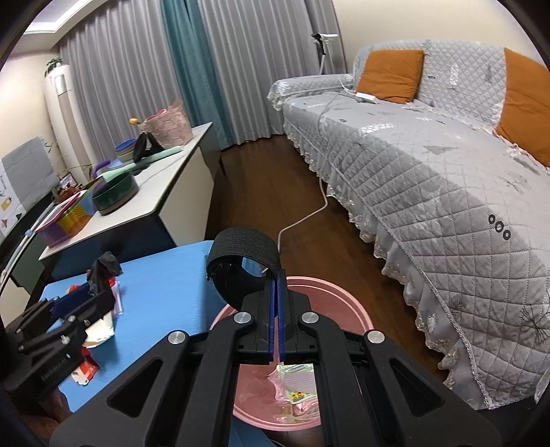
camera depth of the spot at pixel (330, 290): 321 mm.
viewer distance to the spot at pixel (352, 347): 68 mm.
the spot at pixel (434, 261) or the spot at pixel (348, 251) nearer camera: The spot at pixel (434, 261).
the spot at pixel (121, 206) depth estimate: 437 mm.
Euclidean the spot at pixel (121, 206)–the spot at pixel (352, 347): 570 mm.
